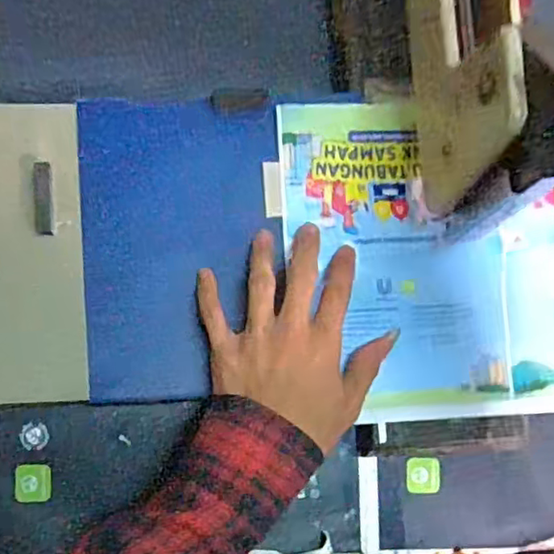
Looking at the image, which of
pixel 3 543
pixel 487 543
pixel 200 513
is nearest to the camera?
pixel 200 513

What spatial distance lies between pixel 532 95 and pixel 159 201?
225 millimetres

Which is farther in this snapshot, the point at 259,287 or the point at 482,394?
the point at 482,394

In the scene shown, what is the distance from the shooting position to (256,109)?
17.72 inches

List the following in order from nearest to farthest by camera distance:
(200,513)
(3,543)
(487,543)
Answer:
1. (200,513)
2. (3,543)
3. (487,543)

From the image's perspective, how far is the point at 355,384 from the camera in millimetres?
392

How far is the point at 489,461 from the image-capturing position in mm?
442

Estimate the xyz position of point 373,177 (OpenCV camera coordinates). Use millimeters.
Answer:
(63, -64, 456)

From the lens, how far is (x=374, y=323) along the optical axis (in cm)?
43.2

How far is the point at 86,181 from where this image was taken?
415mm

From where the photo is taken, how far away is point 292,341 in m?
0.375

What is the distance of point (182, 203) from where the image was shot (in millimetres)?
427

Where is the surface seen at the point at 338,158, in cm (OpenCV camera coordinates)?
(3.9, -7.7, 45.4)

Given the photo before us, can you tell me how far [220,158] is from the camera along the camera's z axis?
440 mm

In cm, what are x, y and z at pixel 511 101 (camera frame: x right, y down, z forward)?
(11.1, -8.0, 33.4)

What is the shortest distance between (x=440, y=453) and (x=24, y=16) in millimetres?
445

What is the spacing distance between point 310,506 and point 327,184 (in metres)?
0.228

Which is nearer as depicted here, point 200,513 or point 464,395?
point 200,513

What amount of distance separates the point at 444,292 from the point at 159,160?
0.218 meters

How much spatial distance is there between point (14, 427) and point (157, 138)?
223 millimetres

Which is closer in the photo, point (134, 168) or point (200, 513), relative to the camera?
point (200, 513)

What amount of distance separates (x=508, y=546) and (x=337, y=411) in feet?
0.587

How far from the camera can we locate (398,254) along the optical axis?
0.443 m
